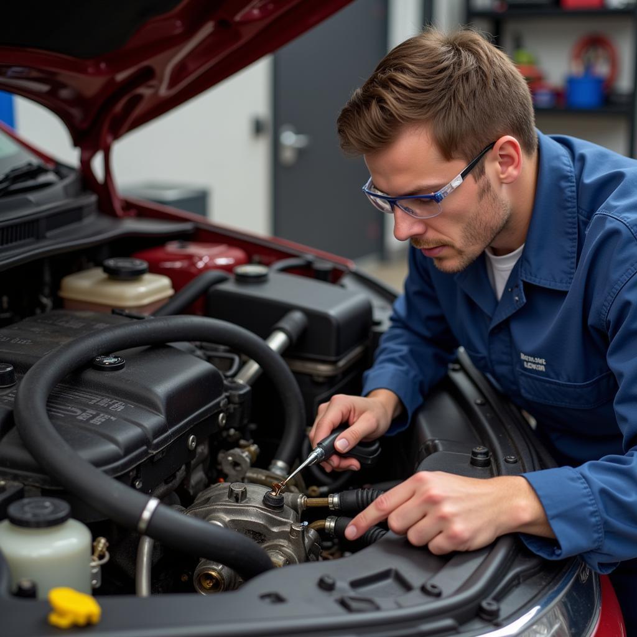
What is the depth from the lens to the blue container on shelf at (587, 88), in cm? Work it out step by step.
Opposite edges: (565, 91), (604, 91)
Physical span parallel to the image plane ~ 26.6 cm
Span in the image = 604 - 565 = 39 px
Focal length ~ 830 px
Distance from the camera = focal length * physical span / span in the image = 830 * 26.6 / 39 = 566.1 cm
